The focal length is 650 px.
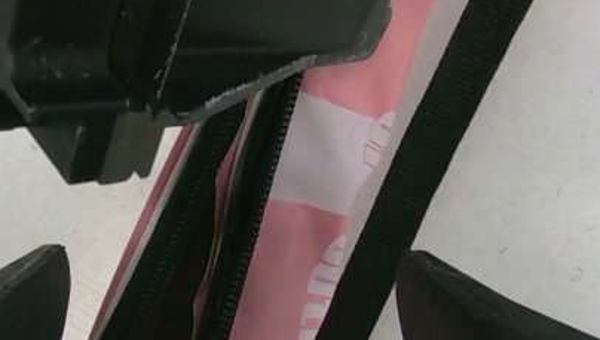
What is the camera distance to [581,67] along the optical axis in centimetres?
32.6

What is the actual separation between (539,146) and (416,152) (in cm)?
6.0

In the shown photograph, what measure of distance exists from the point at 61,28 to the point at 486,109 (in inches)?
11.40

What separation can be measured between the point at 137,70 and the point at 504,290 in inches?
11.37

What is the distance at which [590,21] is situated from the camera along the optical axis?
12.86 inches

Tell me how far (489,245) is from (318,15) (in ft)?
0.77

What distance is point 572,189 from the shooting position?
0.32 meters

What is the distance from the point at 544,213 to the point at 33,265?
0.26 metres

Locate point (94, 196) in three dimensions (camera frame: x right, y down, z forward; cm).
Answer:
(-10.5, 1.4, 32.0)

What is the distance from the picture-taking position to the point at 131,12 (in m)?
0.07

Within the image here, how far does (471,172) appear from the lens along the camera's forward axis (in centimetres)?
32.4

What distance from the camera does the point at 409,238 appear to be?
321 mm

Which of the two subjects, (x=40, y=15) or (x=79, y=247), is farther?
(x=79, y=247)

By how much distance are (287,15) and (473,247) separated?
0.24 m

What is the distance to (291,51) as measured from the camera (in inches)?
4.54

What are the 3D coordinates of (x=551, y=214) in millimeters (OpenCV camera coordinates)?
(121, 22, 323)

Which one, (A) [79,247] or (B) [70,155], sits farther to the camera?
(A) [79,247]

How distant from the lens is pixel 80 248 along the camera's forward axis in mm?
320

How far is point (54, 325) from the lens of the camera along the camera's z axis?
0.442 feet

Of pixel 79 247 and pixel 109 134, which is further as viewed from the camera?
pixel 79 247

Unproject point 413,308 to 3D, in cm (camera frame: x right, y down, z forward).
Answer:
(2.4, 2.9, 13.8)
